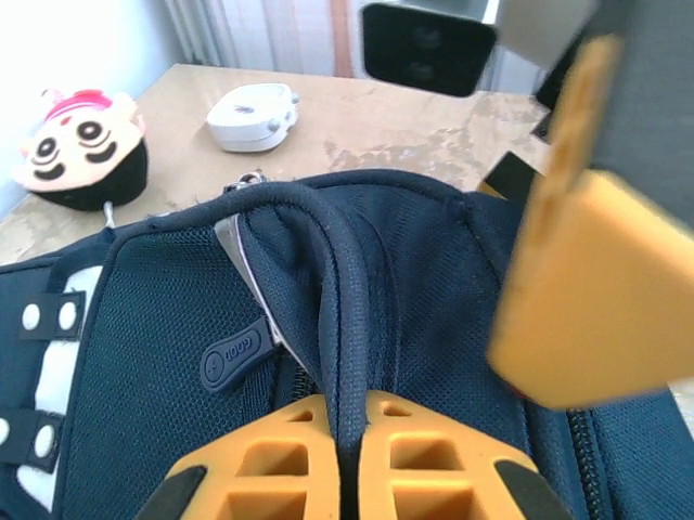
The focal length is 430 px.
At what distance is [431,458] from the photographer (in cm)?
7.2

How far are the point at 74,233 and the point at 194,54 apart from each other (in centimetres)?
42.7

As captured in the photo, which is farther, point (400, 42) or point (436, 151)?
point (436, 151)

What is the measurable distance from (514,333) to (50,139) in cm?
46.8

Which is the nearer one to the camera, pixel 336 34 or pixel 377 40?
pixel 377 40

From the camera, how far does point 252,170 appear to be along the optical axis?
0.48 metres

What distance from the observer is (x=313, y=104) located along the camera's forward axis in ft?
1.85

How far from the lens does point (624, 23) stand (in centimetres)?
6.4

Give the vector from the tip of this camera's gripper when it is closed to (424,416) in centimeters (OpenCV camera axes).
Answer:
(1.3, -0.6, -1.6)

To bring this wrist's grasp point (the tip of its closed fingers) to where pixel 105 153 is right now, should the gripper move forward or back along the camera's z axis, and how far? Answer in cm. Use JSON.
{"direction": "forward", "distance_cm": 30.8}

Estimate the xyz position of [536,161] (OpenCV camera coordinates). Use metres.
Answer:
(0.208, -0.106, 0.456)

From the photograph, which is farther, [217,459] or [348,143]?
[348,143]

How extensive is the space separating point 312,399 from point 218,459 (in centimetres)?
2.5

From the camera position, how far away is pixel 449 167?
1.513 ft

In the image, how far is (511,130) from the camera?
49.4 cm

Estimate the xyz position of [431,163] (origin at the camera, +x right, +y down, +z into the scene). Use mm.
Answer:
(97, -107, 468)

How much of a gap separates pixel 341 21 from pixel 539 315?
2.105 ft

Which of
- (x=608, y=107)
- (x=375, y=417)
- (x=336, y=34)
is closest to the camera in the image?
(x=608, y=107)

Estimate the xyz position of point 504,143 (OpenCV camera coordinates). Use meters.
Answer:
(0.183, -0.132, 0.480)

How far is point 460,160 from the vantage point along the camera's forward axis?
18.37 inches

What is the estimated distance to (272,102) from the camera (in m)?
0.50

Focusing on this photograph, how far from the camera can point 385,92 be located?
0.57 meters

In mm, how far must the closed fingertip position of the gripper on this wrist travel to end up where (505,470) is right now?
40

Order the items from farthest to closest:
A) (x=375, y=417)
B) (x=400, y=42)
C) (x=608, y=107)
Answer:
(x=400, y=42) > (x=375, y=417) > (x=608, y=107)

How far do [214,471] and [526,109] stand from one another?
0.56m

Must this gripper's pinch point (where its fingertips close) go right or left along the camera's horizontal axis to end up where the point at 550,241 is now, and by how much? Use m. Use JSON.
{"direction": "right", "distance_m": 0.026}

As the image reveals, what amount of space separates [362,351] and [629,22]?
2.68 inches
